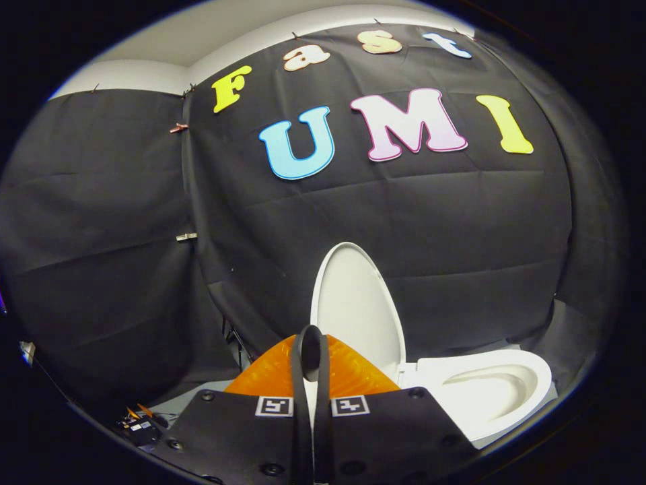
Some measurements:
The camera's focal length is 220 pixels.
- How far off is the spot at pixel x=185, y=265 from the spot at pixel x=187, y=209? Use inches. Roughly is fine. Answer in JSON.
- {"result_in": 13}
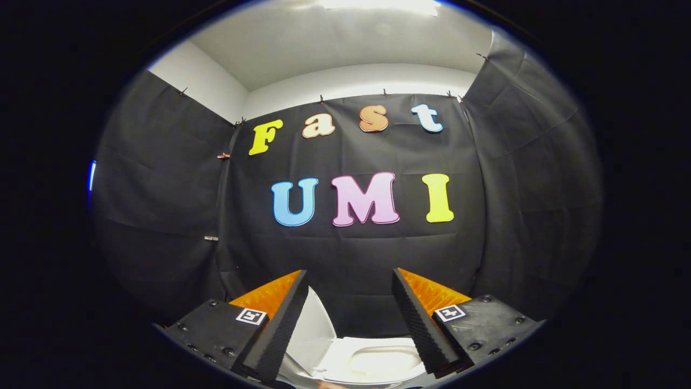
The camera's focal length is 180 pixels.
- How far off is the spot at pixel x=372, y=108 from the spot at pixel x=222, y=279? Use inches. Roughly is fine. Answer in JSON.
- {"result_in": 76}
